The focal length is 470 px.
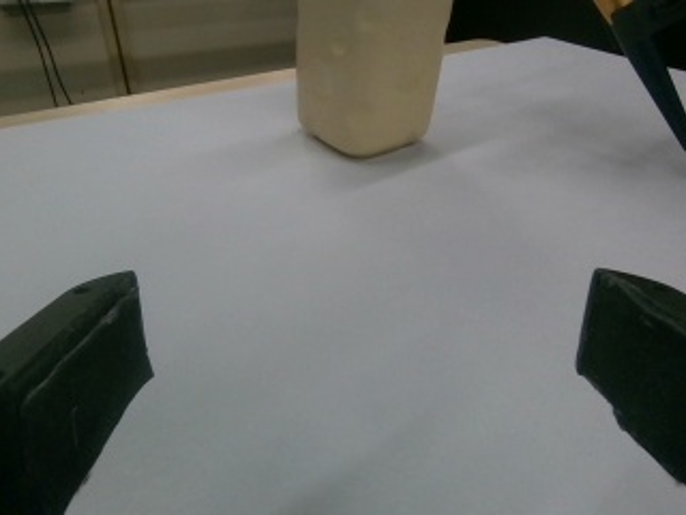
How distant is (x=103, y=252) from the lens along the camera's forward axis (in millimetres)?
234

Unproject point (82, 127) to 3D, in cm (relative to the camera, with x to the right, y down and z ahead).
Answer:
(-20.2, -10.1, 34.8)

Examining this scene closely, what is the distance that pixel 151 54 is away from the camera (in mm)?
1365

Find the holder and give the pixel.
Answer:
[371,69]

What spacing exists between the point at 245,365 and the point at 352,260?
8.4 centimetres

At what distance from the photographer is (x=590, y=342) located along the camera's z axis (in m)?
0.093

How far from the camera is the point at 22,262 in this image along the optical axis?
0.731 ft

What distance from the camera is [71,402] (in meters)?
0.064

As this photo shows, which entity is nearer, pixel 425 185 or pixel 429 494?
pixel 429 494

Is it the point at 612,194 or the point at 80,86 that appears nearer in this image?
the point at 612,194

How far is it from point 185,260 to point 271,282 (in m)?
0.047

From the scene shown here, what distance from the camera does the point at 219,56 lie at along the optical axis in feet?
4.928

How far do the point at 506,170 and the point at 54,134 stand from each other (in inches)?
13.13

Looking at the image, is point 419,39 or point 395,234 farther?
point 419,39

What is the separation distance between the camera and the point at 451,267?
0.244m

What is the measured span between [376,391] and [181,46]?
1.505 metres

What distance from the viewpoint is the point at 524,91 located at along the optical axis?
0.472 meters

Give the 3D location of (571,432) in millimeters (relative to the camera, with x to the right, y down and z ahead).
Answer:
(82, 63, 173)
